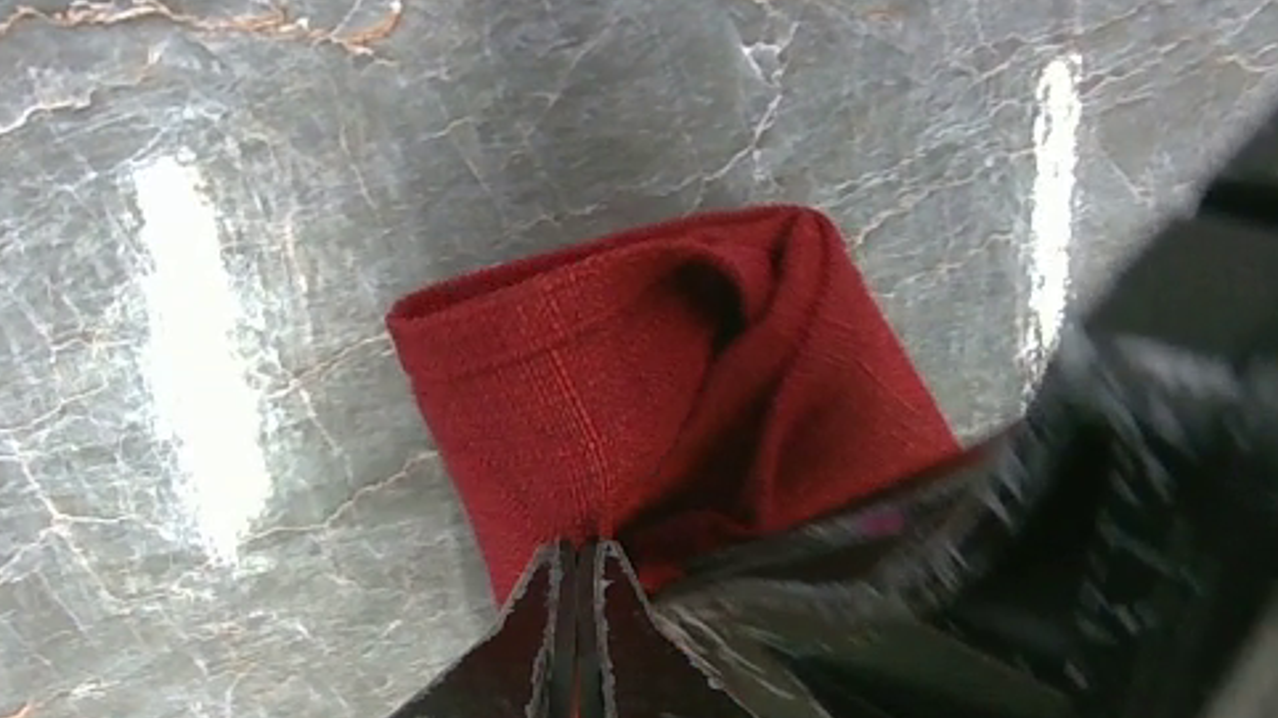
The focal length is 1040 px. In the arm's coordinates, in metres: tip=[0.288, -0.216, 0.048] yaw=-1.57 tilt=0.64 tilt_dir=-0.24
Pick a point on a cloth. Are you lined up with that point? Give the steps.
Cloth: at (685, 388)
Spot straight below the gripper: (544, 488)
Gap right in the picture ~ 0.018 m
Gap up in the picture ~ 0.023 m
Picture right, in the arm's axes = (cos(yaw), sin(yaw)) = (cos(-1.57), sin(-1.57)) = (0.001, -1.000)
Picture up, in the arm's axes = (-sin(yaw), cos(yaw)) = (1.000, 0.001)
Move = gap right * picture right + gap up * picture up = 0.018 * (0.001, -1.000) + 0.023 * (1.000, 0.001) = (0.023, -0.018) m
Target = tip + move = (0.288, -0.216) + (0.023, -0.018) = (0.311, -0.234) m
Distance to move = sqrt(0.023**2 + (-0.018)**2) = 0.029 m
Lined up (within 0.02 m)? 0.029 >= 0.02, so no
